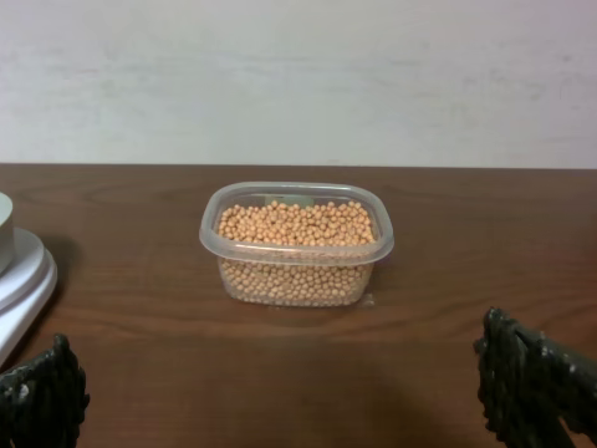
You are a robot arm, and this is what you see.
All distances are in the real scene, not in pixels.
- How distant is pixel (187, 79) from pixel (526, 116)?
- 19.2 inches
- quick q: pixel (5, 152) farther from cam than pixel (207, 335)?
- yes
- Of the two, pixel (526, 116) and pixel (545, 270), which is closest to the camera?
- pixel (545, 270)
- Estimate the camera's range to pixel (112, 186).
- 21.3 inches
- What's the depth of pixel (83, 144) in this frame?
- 23.0 inches
